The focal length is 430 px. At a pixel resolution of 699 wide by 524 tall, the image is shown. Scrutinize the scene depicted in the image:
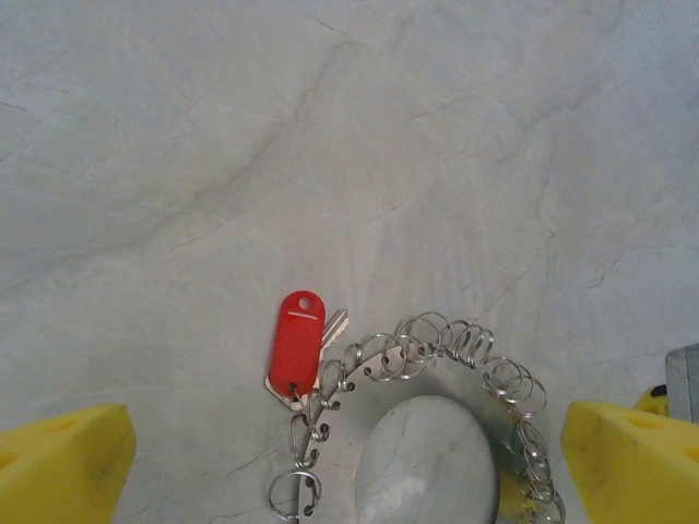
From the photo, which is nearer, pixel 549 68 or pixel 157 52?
pixel 157 52

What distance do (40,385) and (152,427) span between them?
43 millimetres

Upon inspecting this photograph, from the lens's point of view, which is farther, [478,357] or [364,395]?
[478,357]

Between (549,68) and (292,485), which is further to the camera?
(549,68)

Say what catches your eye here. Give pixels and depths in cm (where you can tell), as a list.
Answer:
- keyring (437, 341)
- red key (297, 341): 19.8 cm

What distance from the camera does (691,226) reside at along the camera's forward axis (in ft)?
1.240

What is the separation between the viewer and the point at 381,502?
7.93 inches

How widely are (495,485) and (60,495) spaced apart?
0.722 feet

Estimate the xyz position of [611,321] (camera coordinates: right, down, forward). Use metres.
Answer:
(0.190, 0.041, 0.301)

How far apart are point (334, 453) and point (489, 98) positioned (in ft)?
0.820

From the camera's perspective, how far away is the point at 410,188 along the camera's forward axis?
250mm

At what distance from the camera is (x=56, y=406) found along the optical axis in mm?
156

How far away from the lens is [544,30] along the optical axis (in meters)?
0.346

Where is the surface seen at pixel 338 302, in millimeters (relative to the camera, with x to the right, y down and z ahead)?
(-3, 20, 214)

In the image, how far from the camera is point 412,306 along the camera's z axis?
0.232m

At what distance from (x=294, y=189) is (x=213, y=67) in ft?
0.240

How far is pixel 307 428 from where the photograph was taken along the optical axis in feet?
0.636

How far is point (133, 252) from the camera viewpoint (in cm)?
17.9
